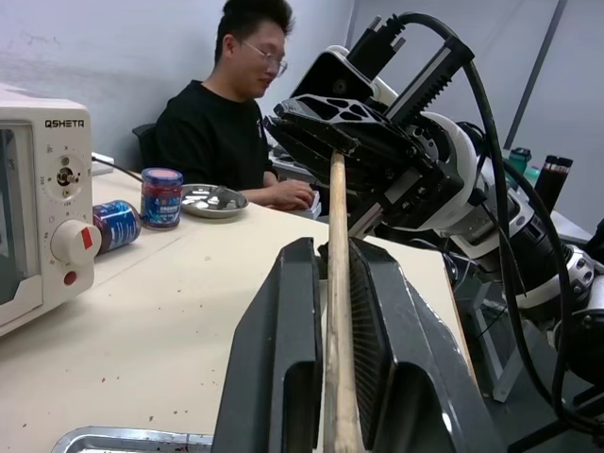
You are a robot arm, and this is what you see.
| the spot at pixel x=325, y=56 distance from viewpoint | 214 mm |
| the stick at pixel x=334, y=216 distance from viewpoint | 104 mm |
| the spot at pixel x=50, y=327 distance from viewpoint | 323 mm |
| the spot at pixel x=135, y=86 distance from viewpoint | 883 mm |
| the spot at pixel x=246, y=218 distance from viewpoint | 701 mm |
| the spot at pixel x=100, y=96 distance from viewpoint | 804 mm |
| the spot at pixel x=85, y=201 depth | 306 mm |
